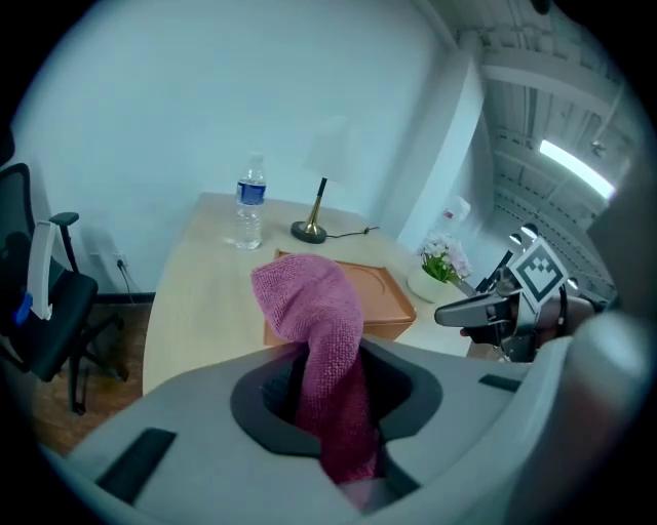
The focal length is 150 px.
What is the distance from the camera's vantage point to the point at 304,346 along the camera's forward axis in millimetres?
86

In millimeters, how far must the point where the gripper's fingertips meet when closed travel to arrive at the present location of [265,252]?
331

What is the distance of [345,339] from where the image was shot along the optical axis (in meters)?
0.077

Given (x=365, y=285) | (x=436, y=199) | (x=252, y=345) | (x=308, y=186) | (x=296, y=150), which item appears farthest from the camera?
(x=436, y=199)

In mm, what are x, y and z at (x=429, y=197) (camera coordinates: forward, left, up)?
(1125, -833, 530)

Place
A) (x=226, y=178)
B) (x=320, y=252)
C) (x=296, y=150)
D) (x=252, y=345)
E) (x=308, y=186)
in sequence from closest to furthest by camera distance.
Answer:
(x=252, y=345) < (x=320, y=252) < (x=226, y=178) < (x=296, y=150) < (x=308, y=186)

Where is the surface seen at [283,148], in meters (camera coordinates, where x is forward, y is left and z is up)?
(0.659, 0.236, 0.563)

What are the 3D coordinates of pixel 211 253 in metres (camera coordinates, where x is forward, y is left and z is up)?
(0.303, 0.272, 0.014)

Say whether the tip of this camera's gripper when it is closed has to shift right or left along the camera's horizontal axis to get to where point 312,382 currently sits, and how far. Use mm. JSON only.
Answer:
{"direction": "left", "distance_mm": 18}

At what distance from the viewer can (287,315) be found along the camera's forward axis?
9.4cm

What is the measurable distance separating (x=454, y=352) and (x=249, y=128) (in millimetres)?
1097

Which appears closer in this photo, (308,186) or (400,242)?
(308,186)

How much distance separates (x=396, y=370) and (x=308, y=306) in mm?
59

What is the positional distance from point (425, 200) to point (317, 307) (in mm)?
1405

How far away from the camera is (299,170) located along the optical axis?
770 millimetres

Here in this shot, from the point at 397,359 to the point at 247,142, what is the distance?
2.886ft

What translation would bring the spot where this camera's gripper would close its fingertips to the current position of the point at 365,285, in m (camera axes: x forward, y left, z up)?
(0.176, -0.058, 0.005)

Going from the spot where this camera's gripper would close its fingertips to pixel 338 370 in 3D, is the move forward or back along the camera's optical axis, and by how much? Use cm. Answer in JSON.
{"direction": "back", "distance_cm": 3.9}

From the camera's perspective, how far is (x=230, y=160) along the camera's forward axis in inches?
22.35

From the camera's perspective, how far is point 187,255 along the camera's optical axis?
10.52 inches

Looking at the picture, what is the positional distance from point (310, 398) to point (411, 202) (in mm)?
1338

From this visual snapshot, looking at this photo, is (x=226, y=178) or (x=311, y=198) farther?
(x=311, y=198)

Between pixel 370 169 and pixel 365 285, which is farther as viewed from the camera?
pixel 370 169

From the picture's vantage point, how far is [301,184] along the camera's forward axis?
821mm

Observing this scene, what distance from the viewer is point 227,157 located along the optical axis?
553 millimetres

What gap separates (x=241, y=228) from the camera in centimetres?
33.0

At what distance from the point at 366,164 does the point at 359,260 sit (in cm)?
80.8
